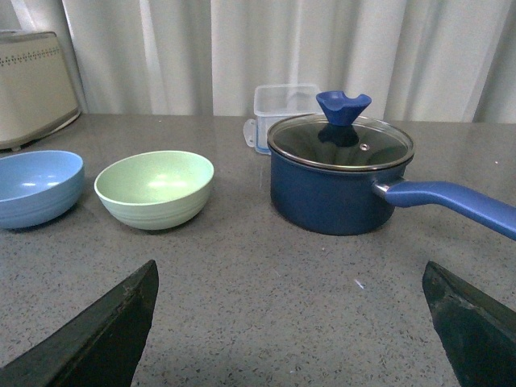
With respect to the fingers, the green bowl located at [153, 189] is located on the left.
In the pointing direction, the distance still to close between the jaws and the green bowl located at [153, 189] is 303mm.
For alignment with the long blue handle located at [497, 215], the direction of travel is right.
From the lens, the long blue handle located at [497, 215] is about 235mm away.
